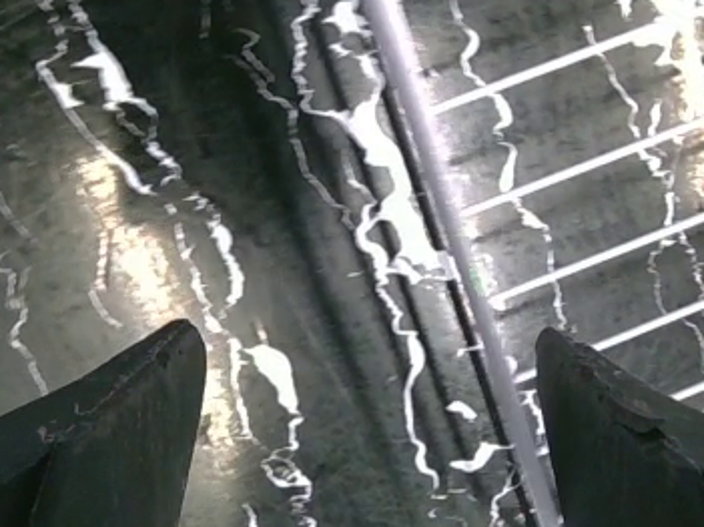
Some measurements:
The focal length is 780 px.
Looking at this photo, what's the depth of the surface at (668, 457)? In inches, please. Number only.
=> 3.2
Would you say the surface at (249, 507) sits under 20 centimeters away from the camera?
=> no
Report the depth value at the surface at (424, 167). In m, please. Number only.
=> 0.231
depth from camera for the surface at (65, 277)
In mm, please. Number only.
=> 224
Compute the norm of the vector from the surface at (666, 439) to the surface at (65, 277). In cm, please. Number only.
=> 18.0
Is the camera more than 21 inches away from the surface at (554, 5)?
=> no
